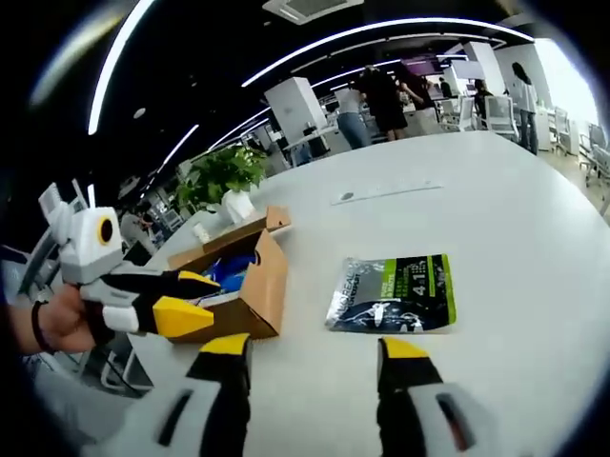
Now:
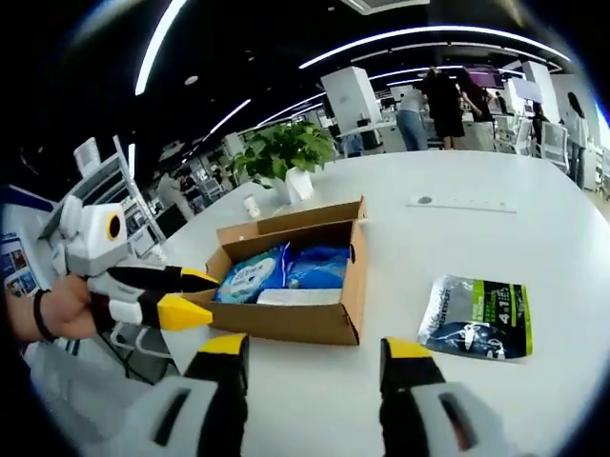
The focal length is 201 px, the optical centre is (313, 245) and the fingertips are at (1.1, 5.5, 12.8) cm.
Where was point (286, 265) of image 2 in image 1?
[216, 278]
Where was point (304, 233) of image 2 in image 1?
[230, 248]
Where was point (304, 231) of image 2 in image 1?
[229, 247]
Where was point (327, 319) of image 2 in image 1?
[234, 313]
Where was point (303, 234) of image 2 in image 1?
[230, 249]
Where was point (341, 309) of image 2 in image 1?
[242, 303]
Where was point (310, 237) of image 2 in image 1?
[236, 251]
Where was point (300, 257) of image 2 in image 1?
[229, 269]
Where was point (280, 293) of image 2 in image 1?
[210, 300]
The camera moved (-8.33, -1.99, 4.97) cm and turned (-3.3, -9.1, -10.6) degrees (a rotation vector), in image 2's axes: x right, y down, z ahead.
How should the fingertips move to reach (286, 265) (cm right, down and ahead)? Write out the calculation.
In image 1: (216, 278)
Lens distortion: too large to triangulate
Depth ~ 31.2 cm
Right of the camera = (x - centre x) * depth / focal length = (286 - 313) * 31.2 / 201 = -4.2 cm
Down from the camera = (y - centre y) * depth / focal length = (265 - 245) * 31.2 / 201 = 3.1 cm
From the fingertips = (right, down, depth) - fingertips = (-4.2, 3.1, 31.2) - (1.1, 5.5, 12.8) = (-5.3, -2.4, 18.4) cm
Between the fingers? no
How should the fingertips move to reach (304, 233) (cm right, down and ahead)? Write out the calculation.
In image 1: (230, 248)
Lens distortion: too large to triangulate
Depth ~ 32.5 cm
Right of the camera ~ -1.4 cm
Down from the camera ~ -1.8 cm
From the fingertips = (right, down, depth) - fingertips = (-1.4, -1.8, 32.5) - (1.1, 5.5, 12.8) = (-2.5, -7.3, 19.7) cm
Between the fingers? no
